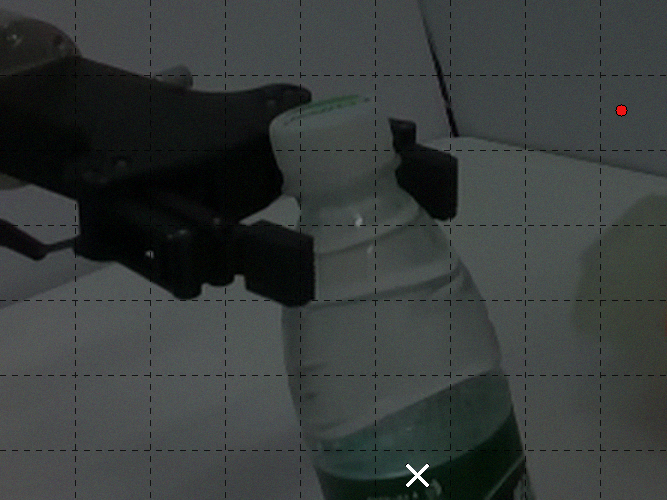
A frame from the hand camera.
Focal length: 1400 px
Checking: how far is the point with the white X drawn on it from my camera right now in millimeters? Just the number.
382

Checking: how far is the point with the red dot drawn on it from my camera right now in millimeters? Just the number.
834

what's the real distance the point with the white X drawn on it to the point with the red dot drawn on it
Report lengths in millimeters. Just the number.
498

